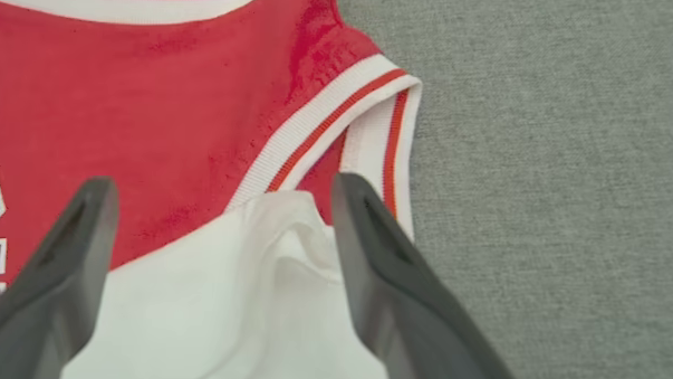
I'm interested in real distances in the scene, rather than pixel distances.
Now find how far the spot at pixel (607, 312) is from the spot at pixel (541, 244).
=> 2.4 cm
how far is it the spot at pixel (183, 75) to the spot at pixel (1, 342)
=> 15.2 cm
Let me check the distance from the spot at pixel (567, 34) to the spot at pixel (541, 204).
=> 7.5 cm
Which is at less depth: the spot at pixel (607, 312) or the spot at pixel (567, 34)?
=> the spot at pixel (607, 312)
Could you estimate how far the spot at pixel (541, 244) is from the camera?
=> 18.4 cm
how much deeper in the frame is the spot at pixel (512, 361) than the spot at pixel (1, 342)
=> 10.2 cm
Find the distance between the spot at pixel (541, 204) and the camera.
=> 19.1 cm
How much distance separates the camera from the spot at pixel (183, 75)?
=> 20.2 cm
